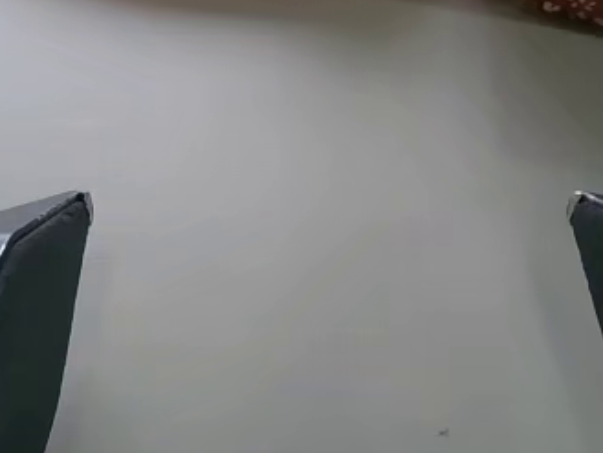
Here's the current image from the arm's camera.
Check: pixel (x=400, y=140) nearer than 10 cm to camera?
no
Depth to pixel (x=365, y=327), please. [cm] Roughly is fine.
Depth: 13 cm.
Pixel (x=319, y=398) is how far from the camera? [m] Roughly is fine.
I'd say 0.12 m.
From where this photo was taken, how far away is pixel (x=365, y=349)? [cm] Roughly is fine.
About 13 cm.
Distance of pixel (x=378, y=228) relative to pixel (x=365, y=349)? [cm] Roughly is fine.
About 3 cm apart.
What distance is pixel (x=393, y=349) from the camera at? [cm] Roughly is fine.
Roughly 13 cm.
